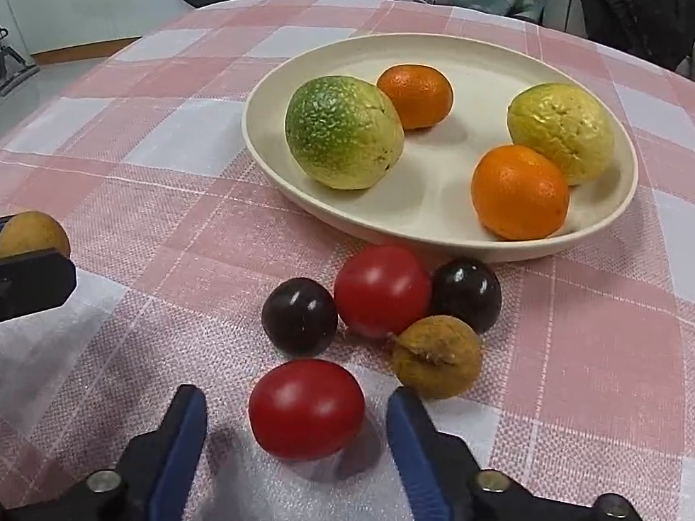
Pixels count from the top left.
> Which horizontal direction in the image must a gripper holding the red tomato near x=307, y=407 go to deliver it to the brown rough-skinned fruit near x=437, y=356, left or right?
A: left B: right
B
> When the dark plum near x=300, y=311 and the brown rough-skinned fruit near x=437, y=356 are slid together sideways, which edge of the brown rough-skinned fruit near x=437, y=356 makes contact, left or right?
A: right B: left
B
